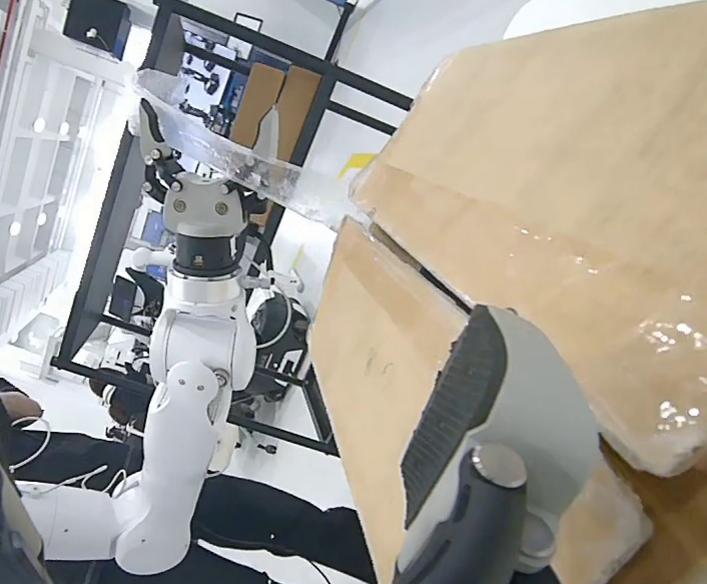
Input: Please tell me the depth of the spot at pixel (x=358, y=333) as seen from the camera. Answer in inches. Leave out the unit.
Output: 13.2
Input: Is the box at (x=614, y=211) located more distant from the camera compared to the spot at pixel (x=598, y=542)?
Output: Yes
Input: Figure out whether the spot at pixel (x=635, y=348) or the spot at pixel (x=498, y=219) is nearer the camera.
Output: spot at pixel (x=635, y=348)
Input: Is it the spot at pixel (x=190, y=479) or the spot at pixel (x=300, y=151) that's closer to the camera?
Output: spot at pixel (x=190, y=479)
Input: What's the depth of the spot at pixel (x=642, y=448) in this frame? Answer in inches. Leave out the unit.
Output: 5.3
Input: Give me the direct distance from the spot at pixel (x=642, y=448) to the box at (x=614, y=211). Answer in inches. Leave out the unit.
Output: 3.0
